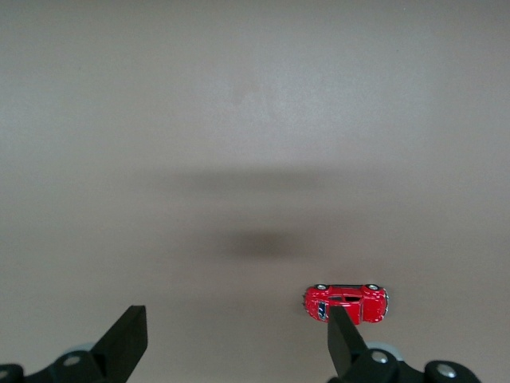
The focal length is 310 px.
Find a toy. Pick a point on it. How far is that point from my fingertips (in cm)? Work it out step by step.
Where the fingertips would meet: at (238, 311), depth ≈ 16.4 cm
Toy: at (372, 298), depth ≈ 36.7 cm
Ahead = object depth - fingertip depth = 36.7 - 16.4 = 20.3 cm
Right of the fingertips ≈ 14.8 cm
Down from the fingertips ≈ 6.2 cm
Total distance = sqrt(ahead^2 + right^2 + down^2) = sqrt(20.3^2 + 14.8^2 + 6.2^2) = 25.9 cm
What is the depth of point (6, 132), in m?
0.388
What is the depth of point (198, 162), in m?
0.380
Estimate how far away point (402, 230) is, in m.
0.379
